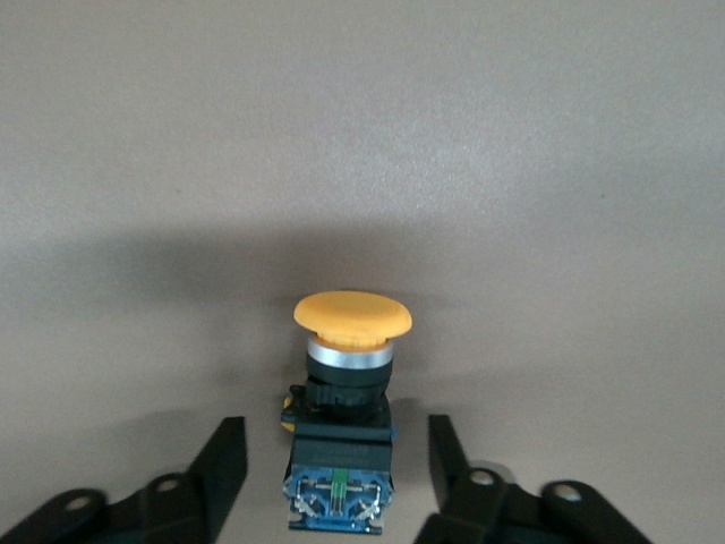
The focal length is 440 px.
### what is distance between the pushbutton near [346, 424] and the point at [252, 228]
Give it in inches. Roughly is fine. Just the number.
3

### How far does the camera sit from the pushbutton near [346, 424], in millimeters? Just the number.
142

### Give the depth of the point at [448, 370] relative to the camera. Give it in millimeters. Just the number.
169

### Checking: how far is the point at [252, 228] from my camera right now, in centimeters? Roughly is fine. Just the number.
16

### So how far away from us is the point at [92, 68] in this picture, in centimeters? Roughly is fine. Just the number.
15

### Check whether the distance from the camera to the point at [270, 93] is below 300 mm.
Yes

